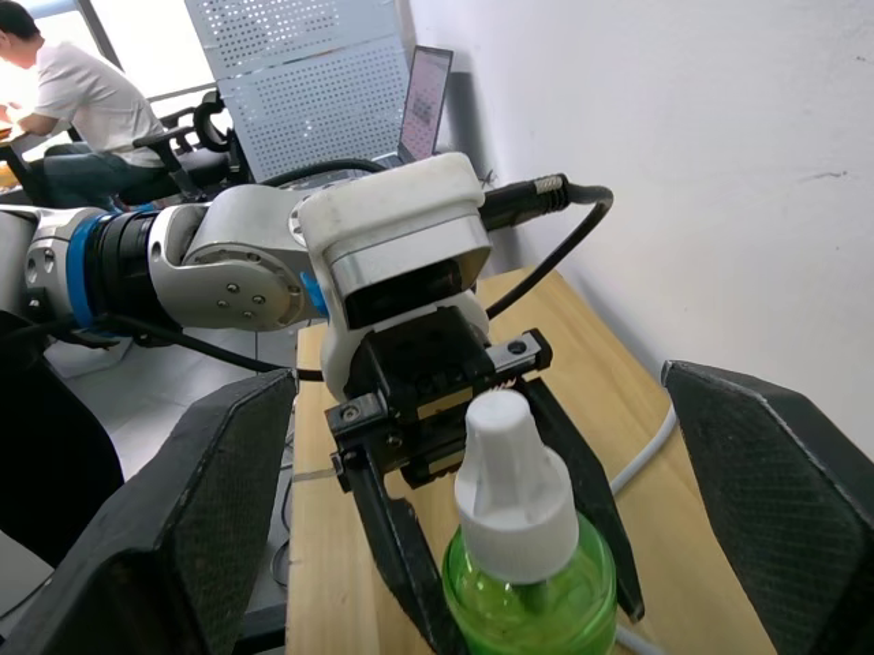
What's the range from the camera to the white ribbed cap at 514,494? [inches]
I'd estimate 4.5 in.
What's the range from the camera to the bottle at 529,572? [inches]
I'd estimate 4.6 in.
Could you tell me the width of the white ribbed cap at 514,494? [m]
Something like 0.025 m.
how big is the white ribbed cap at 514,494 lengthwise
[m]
Looks like 0.044 m.
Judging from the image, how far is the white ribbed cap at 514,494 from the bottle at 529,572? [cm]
Best guess: 2.0 cm.
